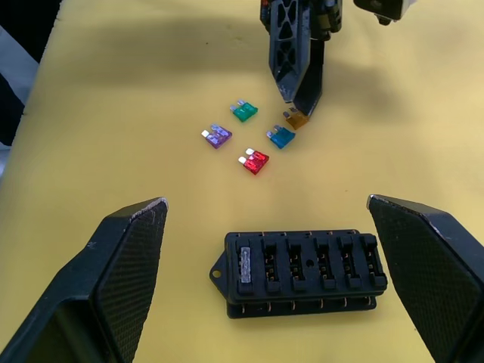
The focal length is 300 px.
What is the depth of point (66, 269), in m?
0.061
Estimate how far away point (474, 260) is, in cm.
6.1
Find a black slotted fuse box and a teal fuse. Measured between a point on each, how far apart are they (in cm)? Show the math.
Black slotted fuse box: pixel (268, 274), depth ~ 16.6 cm
Teal fuse: pixel (246, 110), depth ~ 23.8 cm
Offset across the image ~ 10.9 cm
Depth offset = 23.8 - 16.6 = 7.2 cm
Straight-line distance = sqrt(offset across the image**2 + depth offset**2) = sqrt(10.9**2 + 7.2**2) = 13.1 cm
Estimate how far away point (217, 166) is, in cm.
21.5
